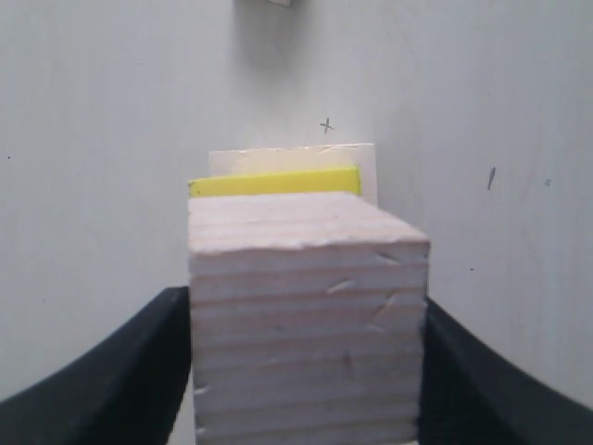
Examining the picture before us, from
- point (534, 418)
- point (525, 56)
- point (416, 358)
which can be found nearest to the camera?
point (534, 418)

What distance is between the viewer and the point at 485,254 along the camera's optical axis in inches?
11.24

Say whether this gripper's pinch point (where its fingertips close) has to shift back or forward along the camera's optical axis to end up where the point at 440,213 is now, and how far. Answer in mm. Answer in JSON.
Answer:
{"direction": "forward", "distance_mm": 167}

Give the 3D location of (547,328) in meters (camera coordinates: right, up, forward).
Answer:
(0.155, -0.078, 0.284)

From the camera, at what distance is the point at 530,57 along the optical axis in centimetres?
27.3

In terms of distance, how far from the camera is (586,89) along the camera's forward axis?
271 mm

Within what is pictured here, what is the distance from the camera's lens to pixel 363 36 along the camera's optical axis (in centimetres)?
28.5

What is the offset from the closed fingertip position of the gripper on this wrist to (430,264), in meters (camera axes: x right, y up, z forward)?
(0.084, -0.008, 0.171)

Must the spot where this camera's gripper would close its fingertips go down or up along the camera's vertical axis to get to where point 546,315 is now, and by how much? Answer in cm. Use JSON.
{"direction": "down", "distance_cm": 3.8}

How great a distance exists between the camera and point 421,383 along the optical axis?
10.0 centimetres

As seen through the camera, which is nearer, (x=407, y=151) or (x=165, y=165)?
(x=407, y=151)

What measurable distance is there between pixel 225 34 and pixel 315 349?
25.0 centimetres

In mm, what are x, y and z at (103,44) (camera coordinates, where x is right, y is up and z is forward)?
(-128, 106, 308)

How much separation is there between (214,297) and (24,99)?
300mm

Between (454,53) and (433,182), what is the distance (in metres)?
0.08

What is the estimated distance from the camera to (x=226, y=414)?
9.4 cm

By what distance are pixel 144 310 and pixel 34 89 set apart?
280 millimetres

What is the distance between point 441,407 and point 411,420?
0.01m

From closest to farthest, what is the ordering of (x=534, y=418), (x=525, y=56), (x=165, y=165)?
(x=534, y=418) → (x=525, y=56) → (x=165, y=165)

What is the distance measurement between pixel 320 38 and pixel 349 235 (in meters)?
0.22

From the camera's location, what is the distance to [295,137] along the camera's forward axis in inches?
11.65

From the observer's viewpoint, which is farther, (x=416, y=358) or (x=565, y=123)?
(x=565, y=123)

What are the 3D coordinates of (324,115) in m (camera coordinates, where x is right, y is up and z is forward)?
(0.019, 0.056, 0.292)

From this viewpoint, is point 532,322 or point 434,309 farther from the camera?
point 532,322

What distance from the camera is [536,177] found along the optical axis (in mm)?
278

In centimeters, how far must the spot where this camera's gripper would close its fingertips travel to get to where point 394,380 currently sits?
2.9

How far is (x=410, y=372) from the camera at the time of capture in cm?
9.9
